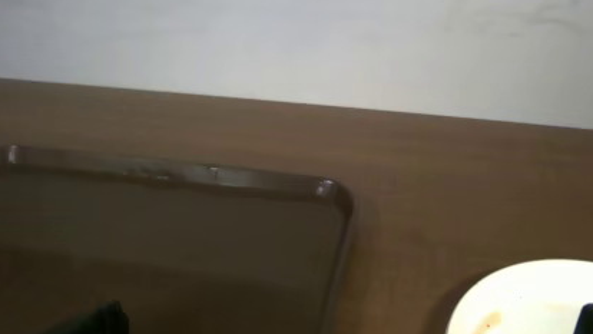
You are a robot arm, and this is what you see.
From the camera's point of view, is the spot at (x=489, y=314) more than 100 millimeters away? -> yep
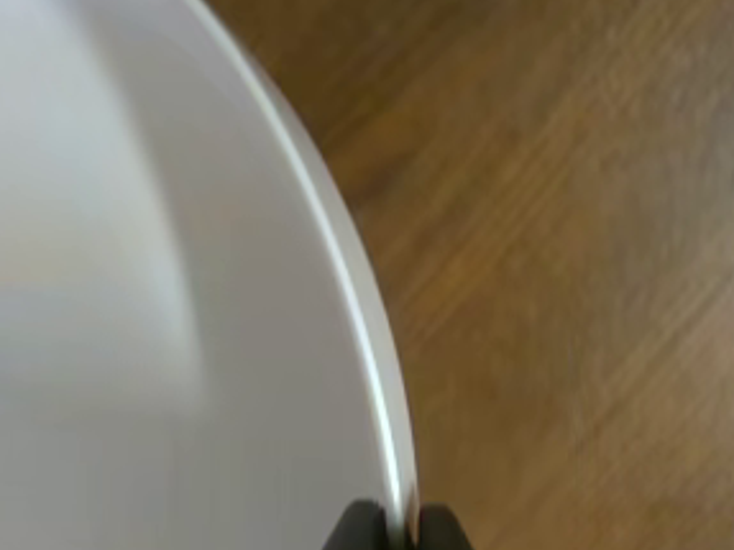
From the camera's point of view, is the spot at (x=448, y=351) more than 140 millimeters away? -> yep
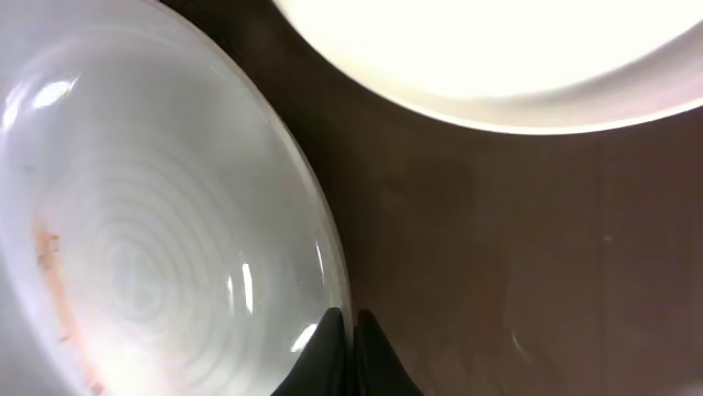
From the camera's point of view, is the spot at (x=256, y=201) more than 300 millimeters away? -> nope
